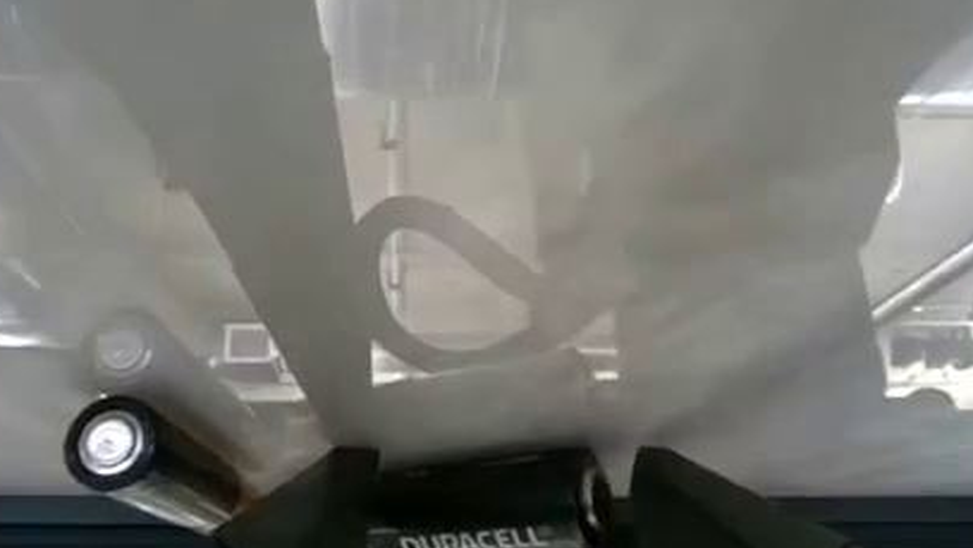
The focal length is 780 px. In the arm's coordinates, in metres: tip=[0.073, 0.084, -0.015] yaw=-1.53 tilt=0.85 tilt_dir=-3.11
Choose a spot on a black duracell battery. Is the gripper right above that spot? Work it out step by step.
Black duracell battery: at (479, 542)
Going straight down, the gripper lands at: (501, 482)
Offset right in the picture ≈ -0.003 m
Offset up in the picture ≈ -0.003 m
Picture right, in the arm's axes = (cos(yaw), sin(yaw)) = (cos(-1.53), sin(-1.53)) = (0.041, -0.999)
Picture up, in the arm's axes = (-sin(yaw), cos(yaw)) = (0.999, 0.041)
Move = offset right * picture right + offset up * picture up = -0.003 * (0.041, -0.999) + (-0.003) * (0.999, 0.041) = (-0.003, 0.003) m
Target = tip + move = (0.073, 0.084) + (-0.003, 0.003) = (0.070, 0.087) m
Distance to move = sqrt((-0.003)^2 + 0.003^2) = 0.004 m
Lined up (within 0.02 m)? 0.004 < 0.02, so yes
